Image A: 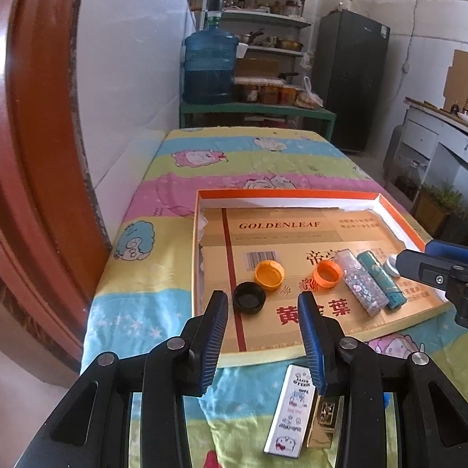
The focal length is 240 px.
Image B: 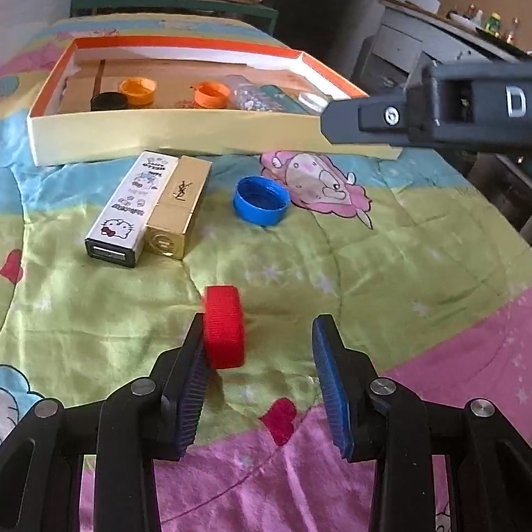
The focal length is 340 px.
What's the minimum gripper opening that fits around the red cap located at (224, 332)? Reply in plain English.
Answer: Around 1.4 cm, I'd say.
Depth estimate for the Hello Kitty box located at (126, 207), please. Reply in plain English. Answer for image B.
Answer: 15.1 cm from the camera.
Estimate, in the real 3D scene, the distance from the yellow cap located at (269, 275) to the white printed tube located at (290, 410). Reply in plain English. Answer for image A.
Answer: About 13.5 cm, straight-line.
